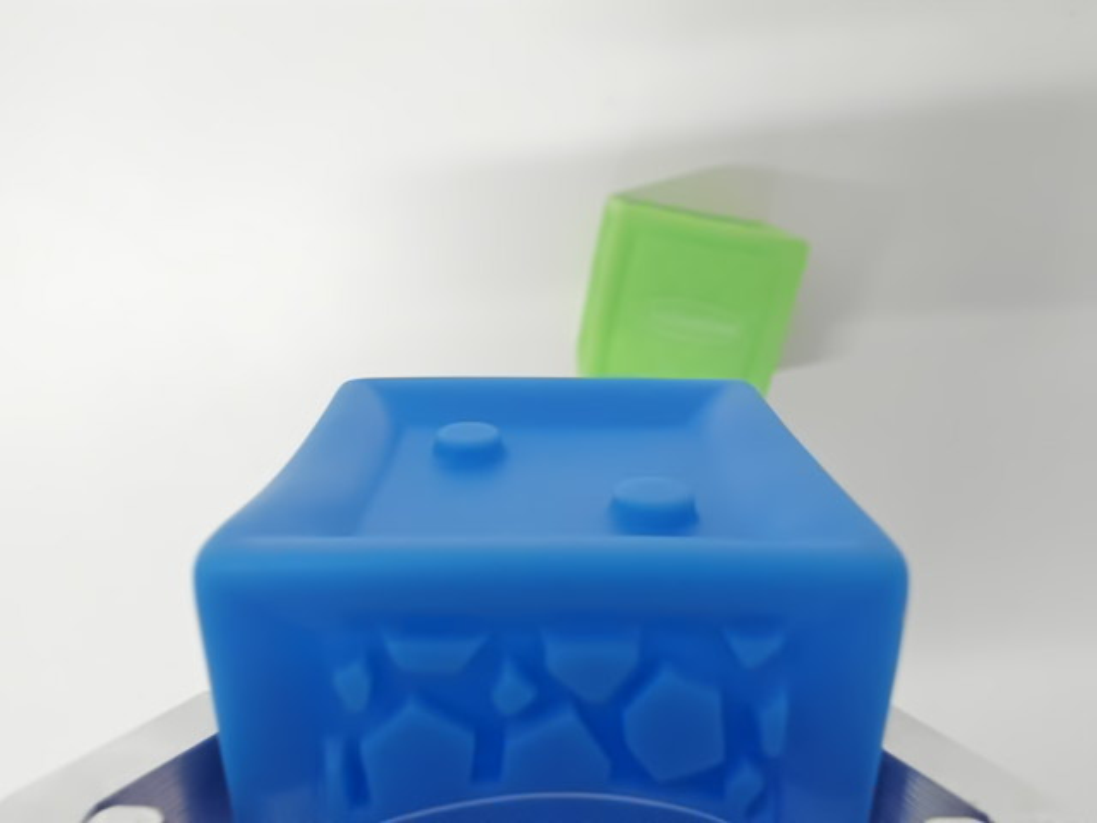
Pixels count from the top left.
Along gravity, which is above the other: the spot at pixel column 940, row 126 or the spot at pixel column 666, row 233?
the spot at pixel column 666, row 233
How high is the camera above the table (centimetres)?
29.5 cm
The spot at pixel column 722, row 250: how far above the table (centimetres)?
5.3 cm
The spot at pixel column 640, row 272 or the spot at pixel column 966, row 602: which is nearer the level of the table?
the spot at pixel column 966, row 602
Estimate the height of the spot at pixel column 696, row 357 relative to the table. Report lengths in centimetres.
5.4 cm
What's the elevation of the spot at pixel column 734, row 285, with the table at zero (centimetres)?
5.3 cm
